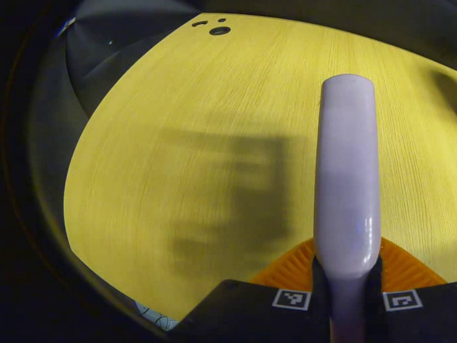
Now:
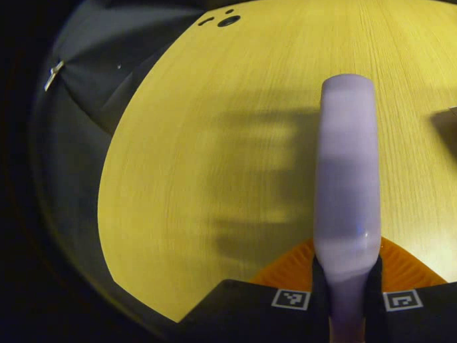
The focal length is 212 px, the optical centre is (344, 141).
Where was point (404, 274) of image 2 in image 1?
on the gripper
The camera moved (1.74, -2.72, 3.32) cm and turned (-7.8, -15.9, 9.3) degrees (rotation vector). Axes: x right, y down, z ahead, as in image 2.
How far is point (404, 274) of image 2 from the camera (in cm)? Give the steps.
In image 1: it moves with the camera, so can't triangulate
Estimated depth ≈ 8.3 cm
